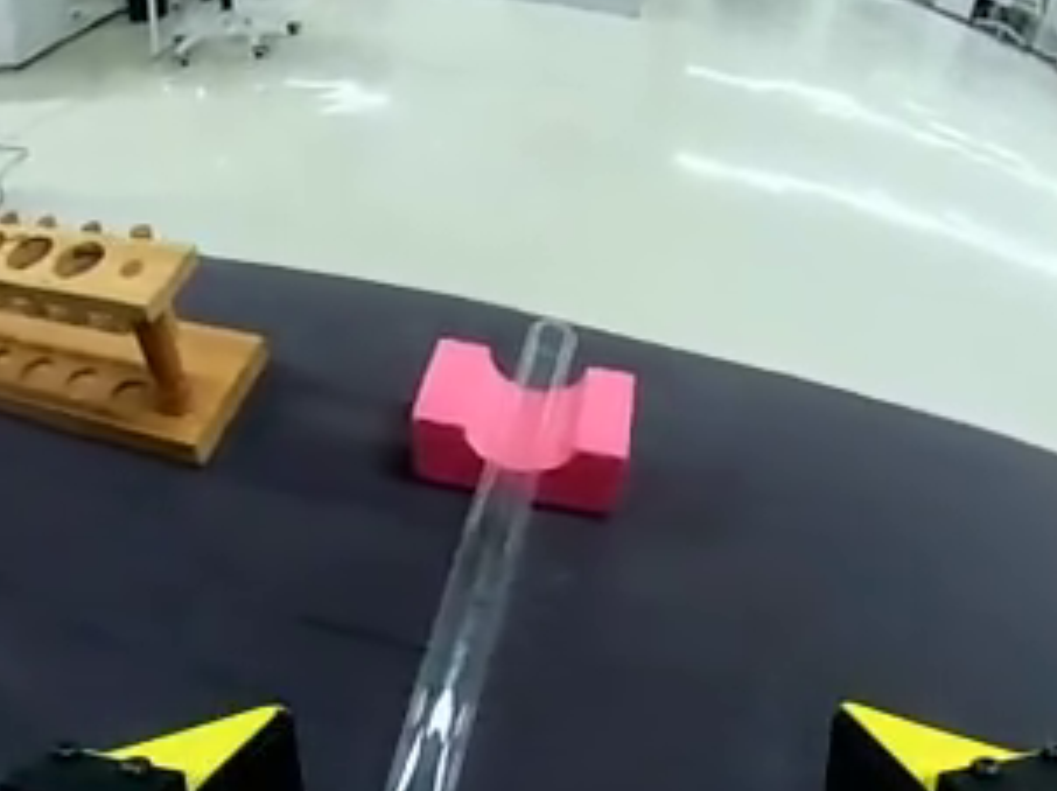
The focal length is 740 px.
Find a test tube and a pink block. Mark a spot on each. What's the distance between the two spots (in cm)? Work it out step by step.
Test tube: pixel (477, 589), depth: about 25.4 cm
Pink block: pixel (470, 411), depth: about 26.6 cm
Gap in the image plane: about 6.3 cm
Depth gap = 26.6 - 25.4 = 1.2 cm
Total distance = sqrt(gap in the image plane^2 + depth gap^2) = sqrt(6.3^2 + 1.2^2) = 6.4 cm
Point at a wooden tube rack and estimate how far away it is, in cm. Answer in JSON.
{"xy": [82, 341], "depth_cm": 28.7}
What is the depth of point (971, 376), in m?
1.75
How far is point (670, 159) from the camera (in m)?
2.21
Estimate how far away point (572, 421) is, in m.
0.27
